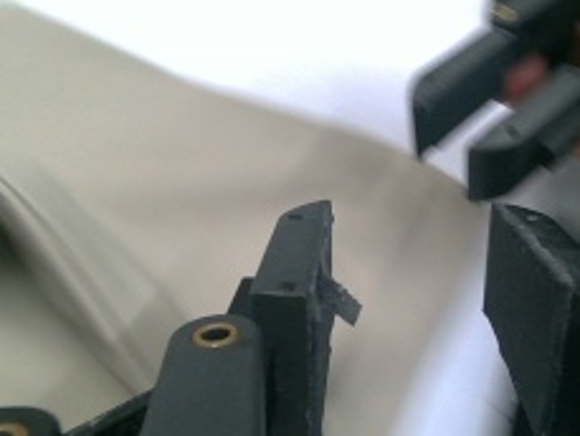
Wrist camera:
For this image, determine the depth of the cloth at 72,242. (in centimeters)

Roughly 18.8 cm.

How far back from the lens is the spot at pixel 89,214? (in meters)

About 0.201 m from the camera.

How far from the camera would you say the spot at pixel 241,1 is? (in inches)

The spot at pixel 241,1 sits about 13.3 in away.

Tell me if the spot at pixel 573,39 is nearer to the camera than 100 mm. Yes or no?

no

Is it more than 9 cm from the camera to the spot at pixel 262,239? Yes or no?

yes

